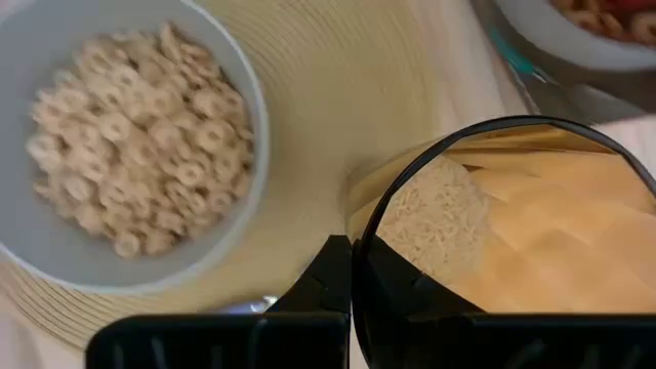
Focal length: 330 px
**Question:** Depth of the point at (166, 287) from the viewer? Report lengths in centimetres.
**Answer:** approx. 18.4 cm

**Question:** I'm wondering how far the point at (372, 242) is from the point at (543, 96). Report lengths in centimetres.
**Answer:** approx. 20.2 cm

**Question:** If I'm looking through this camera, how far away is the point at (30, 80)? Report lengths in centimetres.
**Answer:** approx. 19.5 cm

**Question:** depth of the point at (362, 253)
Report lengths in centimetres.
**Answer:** approx. 9.2 cm

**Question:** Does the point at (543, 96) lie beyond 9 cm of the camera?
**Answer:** yes

